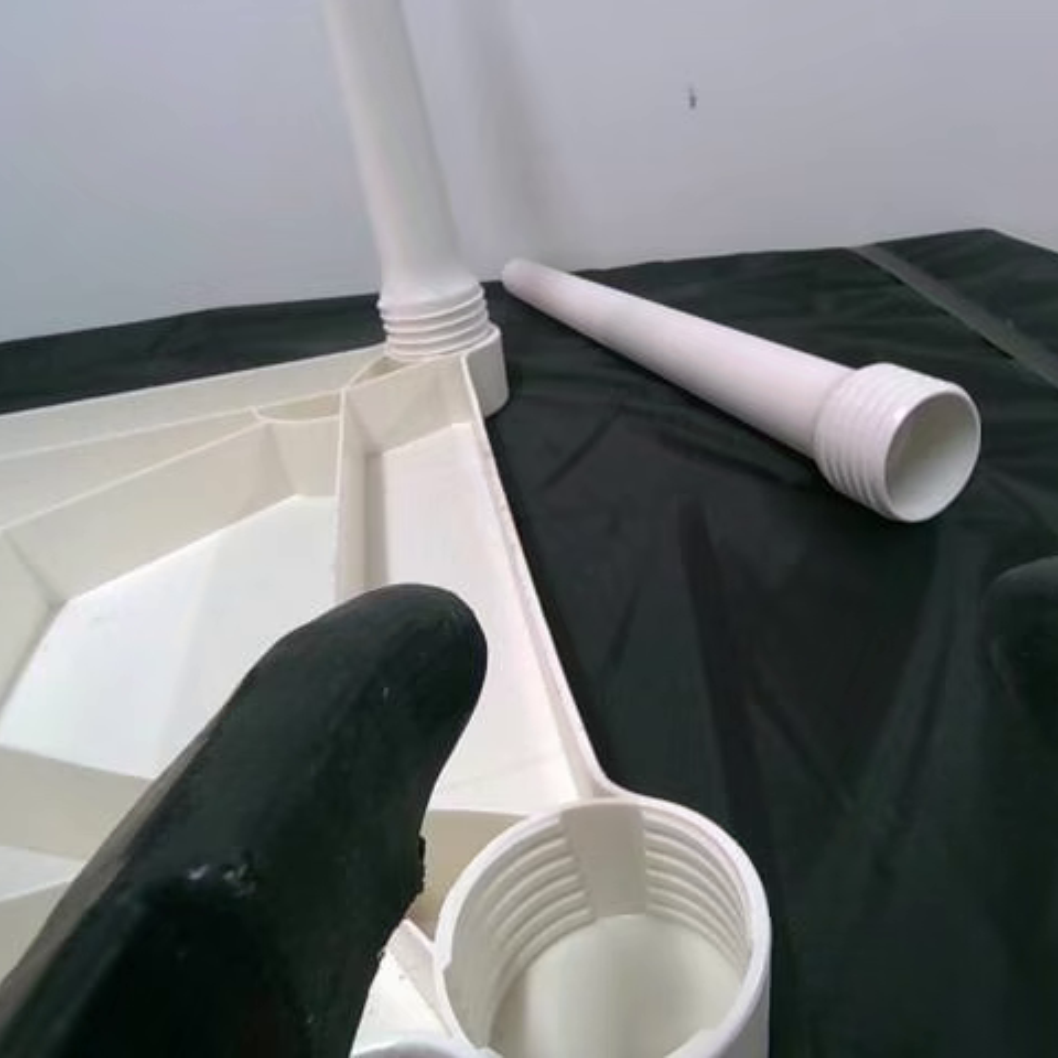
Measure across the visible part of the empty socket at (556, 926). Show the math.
True span ≈ 5.8 cm
Edge pixels: (439, 926), (770, 926)
Span in pixels = 770 − 439 = 331 px
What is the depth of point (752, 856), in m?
0.206
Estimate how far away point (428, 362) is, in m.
0.408
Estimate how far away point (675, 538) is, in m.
0.329
